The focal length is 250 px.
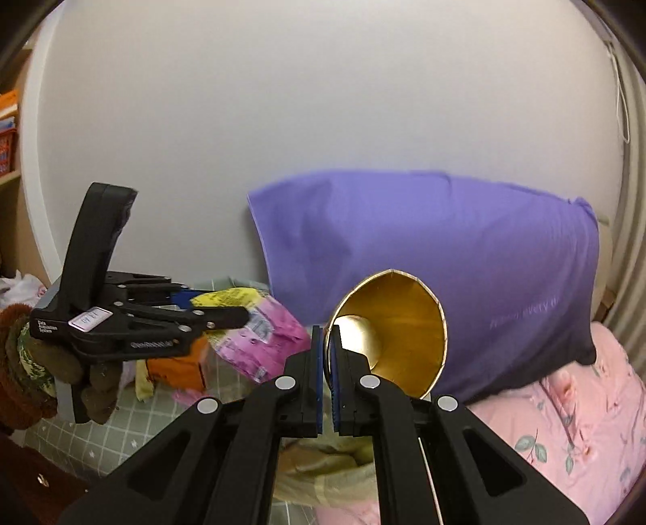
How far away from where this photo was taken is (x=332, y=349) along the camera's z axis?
10.6 cm

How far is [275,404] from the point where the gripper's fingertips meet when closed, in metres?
0.06

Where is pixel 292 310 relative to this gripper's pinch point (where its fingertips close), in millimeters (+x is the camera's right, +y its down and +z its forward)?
(-47, 25, 268)

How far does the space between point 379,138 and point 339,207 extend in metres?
0.16

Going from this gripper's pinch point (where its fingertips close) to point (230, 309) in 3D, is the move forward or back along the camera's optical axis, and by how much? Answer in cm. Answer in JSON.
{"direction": "forward", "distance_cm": 3.7}

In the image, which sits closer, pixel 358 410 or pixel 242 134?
pixel 358 410

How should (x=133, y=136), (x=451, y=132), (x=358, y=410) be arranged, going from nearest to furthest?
(x=358, y=410)
(x=133, y=136)
(x=451, y=132)

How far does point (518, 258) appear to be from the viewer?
0.40 meters

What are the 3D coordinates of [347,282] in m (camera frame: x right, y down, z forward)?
(0.038, 0.014, 0.367)

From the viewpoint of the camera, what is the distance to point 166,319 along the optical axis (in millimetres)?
119

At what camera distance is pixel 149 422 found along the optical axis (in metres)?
0.29

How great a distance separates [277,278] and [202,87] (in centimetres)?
36.8

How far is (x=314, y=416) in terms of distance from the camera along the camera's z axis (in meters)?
0.07

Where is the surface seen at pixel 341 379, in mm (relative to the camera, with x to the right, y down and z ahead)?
(7, 39, 85)

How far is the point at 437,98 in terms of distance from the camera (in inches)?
13.84

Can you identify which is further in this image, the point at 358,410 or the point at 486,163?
the point at 486,163

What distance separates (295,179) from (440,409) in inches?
14.89

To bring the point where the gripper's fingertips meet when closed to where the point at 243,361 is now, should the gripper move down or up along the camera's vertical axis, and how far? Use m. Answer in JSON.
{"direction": "down", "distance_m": 0.029}

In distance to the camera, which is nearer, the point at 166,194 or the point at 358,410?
the point at 358,410

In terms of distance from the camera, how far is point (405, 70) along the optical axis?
323 mm

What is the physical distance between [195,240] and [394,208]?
368 mm

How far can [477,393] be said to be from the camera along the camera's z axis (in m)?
0.46

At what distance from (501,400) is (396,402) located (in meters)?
0.64

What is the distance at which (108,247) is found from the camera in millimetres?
101

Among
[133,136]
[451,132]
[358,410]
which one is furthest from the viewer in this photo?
[451,132]

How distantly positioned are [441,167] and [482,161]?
0.12 m

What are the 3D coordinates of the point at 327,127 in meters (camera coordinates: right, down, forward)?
(0.011, -0.248, 0.373)
